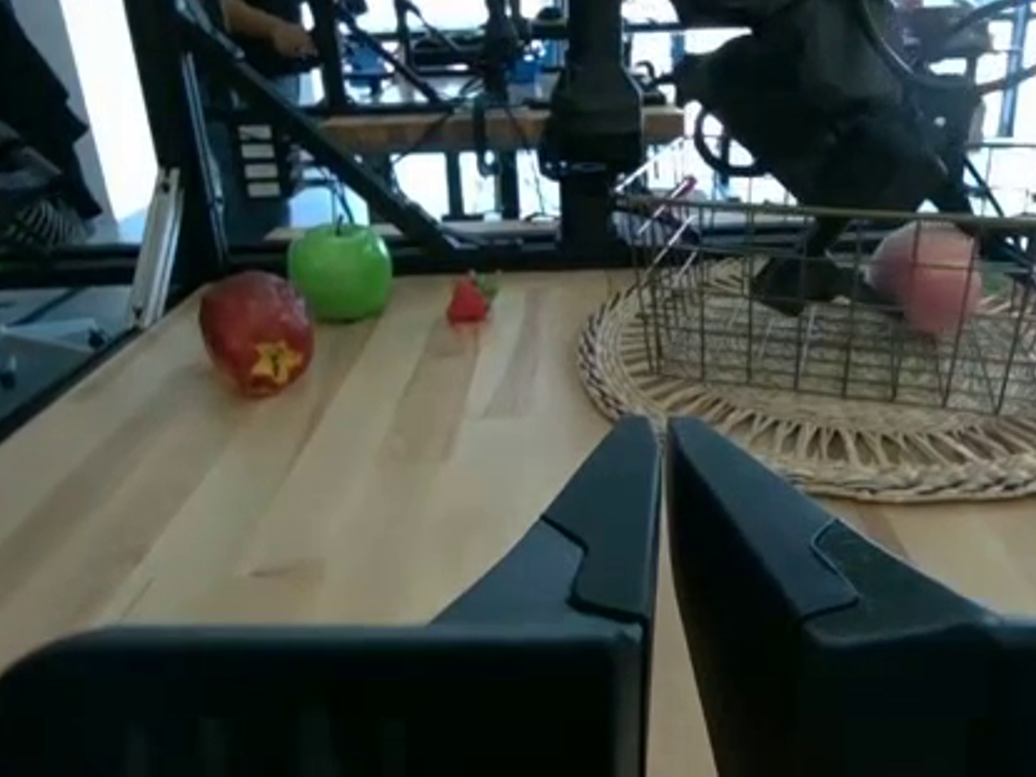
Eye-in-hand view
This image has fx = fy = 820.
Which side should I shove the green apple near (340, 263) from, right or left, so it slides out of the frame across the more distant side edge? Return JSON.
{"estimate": "left"}
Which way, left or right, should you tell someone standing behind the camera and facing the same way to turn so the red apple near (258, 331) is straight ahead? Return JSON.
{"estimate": "left"}
